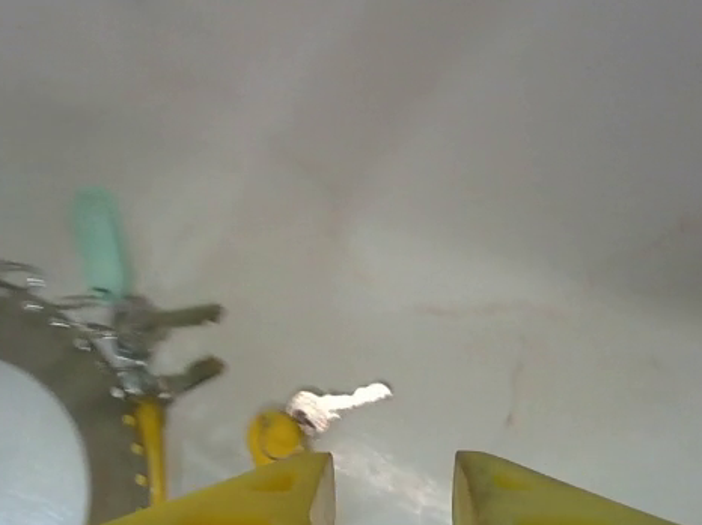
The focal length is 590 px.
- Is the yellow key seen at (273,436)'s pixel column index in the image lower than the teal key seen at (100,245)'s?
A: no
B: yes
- A: no
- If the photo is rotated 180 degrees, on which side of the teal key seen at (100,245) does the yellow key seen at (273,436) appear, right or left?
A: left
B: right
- A: left
